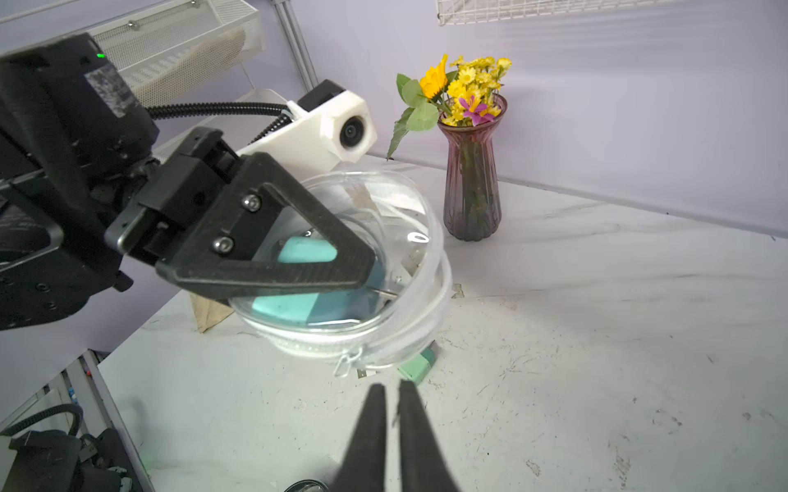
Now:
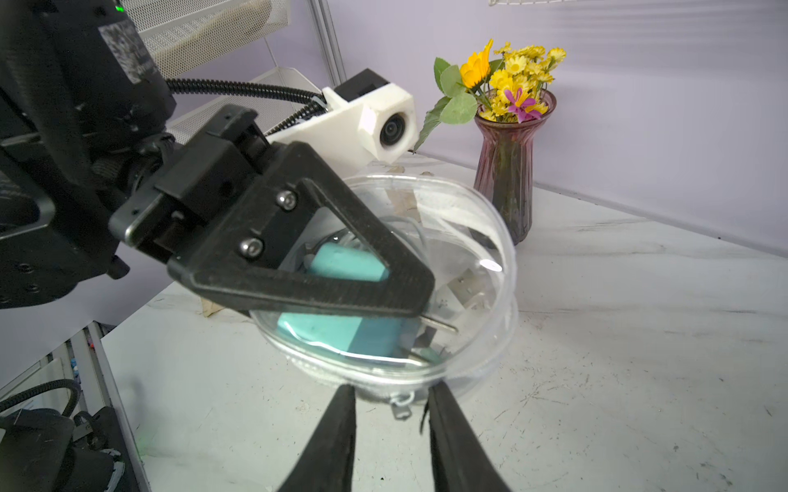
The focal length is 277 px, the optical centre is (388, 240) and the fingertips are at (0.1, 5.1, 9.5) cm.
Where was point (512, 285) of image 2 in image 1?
[440, 249]
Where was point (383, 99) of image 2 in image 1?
[338, 105]
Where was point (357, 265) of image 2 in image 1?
[314, 251]
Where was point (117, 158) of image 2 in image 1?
[111, 183]
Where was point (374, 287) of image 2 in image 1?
[325, 266]
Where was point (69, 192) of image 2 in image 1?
[73, 217]
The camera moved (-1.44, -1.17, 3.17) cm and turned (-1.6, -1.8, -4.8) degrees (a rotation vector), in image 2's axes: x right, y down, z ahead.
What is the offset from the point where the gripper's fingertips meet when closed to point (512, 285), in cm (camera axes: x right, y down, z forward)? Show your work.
Match in image 1: (440, 249)
Lens distortion: small
Corrected for the turn = (440, 249) rotated by (1.6, 1.8, 4.8) degrees = (448, 246)
Parallax in x = 448 - 512 = -64 px
Pixels from centre = 448 - 388 = 60 px
Depth = (focal length * move right - pixels from centre * move ahead) / parallax = (277 * (-1.44) - 60 * 3.17) / (-64) = (-398.88 - 190.2) / (-64) = -589.08 / (-64) = 9.2 cm
Right of the camera = (x - centre x) * depth / focal length = (512 - 388) * 9.2 / 277 = 4.1 cm
Down from the camera = (y - centre y) * depth / focal length = (285 - 240) * 9.2 / 277 = 1.5 cm
From the fingertips = (right, down, depth) - fingertips = (4.1, 1.5, 9.2) - (0.1, 5.1, 9.5) = (4.0, -3.6, -0.3) cm
Between the fingers? no
